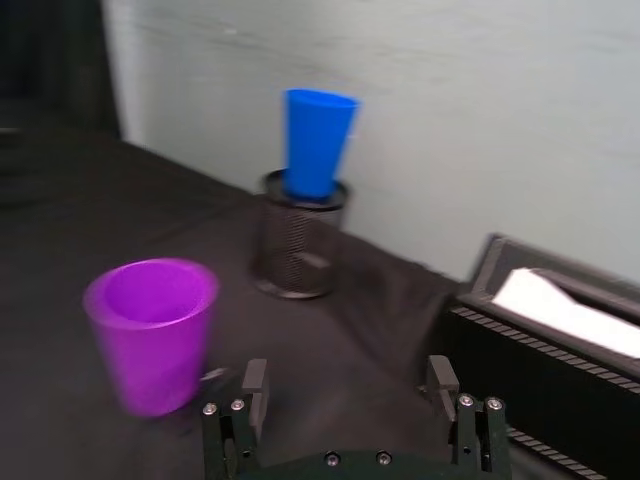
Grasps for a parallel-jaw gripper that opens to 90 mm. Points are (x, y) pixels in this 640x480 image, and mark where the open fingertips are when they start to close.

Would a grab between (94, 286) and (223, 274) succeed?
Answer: No

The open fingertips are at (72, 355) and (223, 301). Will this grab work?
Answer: Yes

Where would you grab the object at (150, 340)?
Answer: [[74, 338], [228, 321]]

